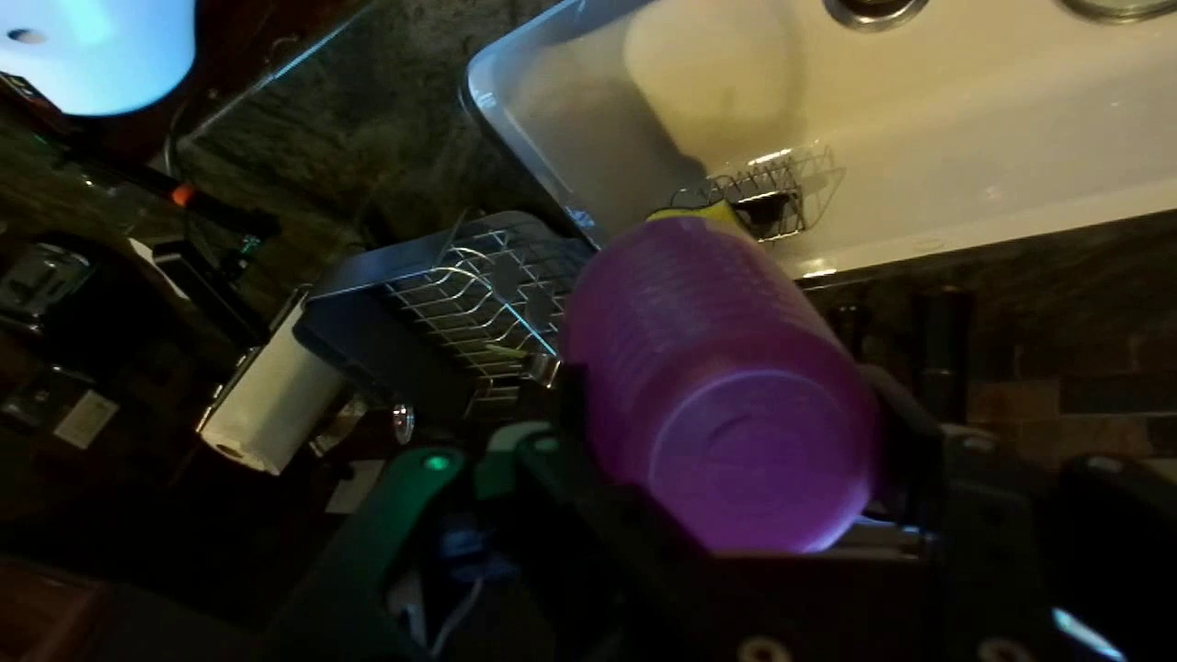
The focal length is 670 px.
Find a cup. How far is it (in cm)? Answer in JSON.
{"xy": [699, 303], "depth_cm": 14.7}
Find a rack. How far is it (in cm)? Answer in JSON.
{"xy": [395, 266], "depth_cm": 84.5}
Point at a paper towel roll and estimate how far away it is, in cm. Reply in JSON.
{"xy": [270, 395], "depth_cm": 107.5}
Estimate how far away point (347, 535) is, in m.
0.097
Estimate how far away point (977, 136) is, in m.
0.757
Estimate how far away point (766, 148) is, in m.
0.903
